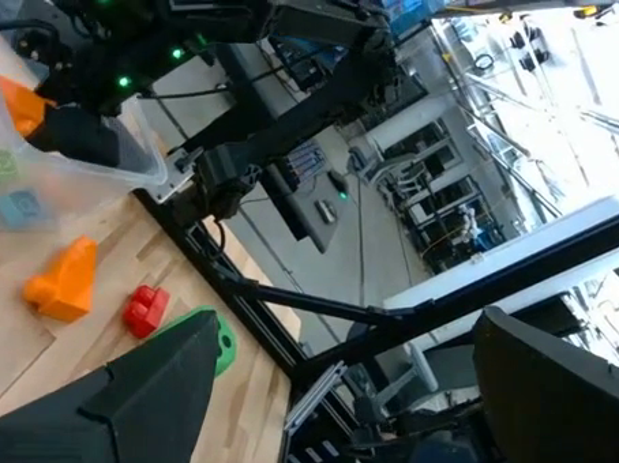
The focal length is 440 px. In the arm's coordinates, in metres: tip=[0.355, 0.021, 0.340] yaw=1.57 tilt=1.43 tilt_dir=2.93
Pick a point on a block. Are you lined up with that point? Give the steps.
Block: pixel (59, 290)
Where the gripper would land if it went straight down: left of the image
Error right in the image ≈ 0.020 m
Error up in the image ≈ 0.257 m
Image right, in the arm's axes = (cos(yaw), sin(yaw)) = (cos(1.57), sin(1.57)) = (0.001, 1.000)
Image up, in the arm's axes = (-sin(yaw), cos(yaw)) = (-1.000, 0.001)
Move = error right × image right + error up × image up = 0.020 × (0.001, 1.000) + 0.257 × (-1.000, 0.001) = (-0.257, 0.020) m
New position = tip + move = (0.355, 0.021) + (-0.257, 0.020) = (0.098, 0.041) m
Length of the move = √((-0.257)² + 0.020²) = 0.258 m
Lined up (within 0.02 m)? 0.258 ≥ 0.02, so no
